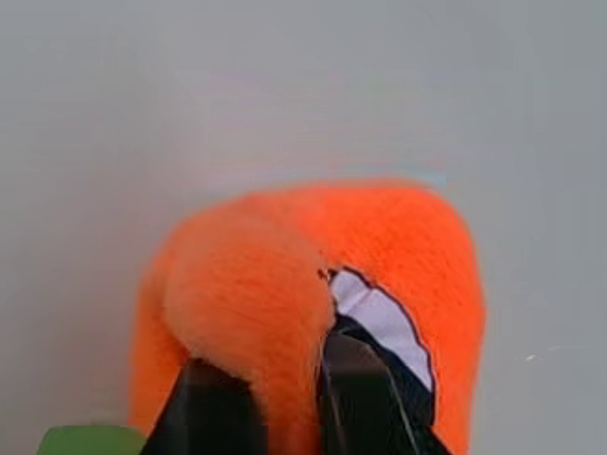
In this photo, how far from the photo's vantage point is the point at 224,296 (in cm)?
7.8

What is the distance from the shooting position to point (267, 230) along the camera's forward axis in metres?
0.087

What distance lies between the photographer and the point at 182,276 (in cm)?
8.4

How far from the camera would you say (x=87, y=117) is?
5.48 inches

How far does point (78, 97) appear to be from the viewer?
0.139 meters

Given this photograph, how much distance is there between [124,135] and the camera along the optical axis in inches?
5.59

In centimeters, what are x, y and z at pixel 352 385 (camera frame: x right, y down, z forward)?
(0.5, 1.5, 7.1)

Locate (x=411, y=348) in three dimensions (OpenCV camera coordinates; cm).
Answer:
(1.6, 1.8, 11.0)

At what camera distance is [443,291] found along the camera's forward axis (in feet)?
0.393

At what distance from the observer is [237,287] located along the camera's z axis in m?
0.078

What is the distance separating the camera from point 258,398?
2.81 inches

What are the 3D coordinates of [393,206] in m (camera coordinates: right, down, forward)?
(0.014, -0.003, 0.119)
